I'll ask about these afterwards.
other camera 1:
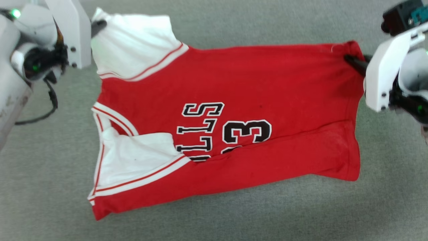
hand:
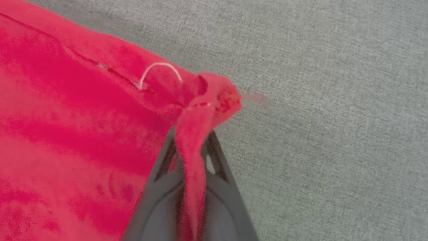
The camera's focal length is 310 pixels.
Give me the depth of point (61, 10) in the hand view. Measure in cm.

18.9

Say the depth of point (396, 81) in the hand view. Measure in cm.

20.7

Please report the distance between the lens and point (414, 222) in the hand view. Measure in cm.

19.2

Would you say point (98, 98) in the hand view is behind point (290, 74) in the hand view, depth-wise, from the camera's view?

no

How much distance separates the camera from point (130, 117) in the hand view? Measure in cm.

16.4

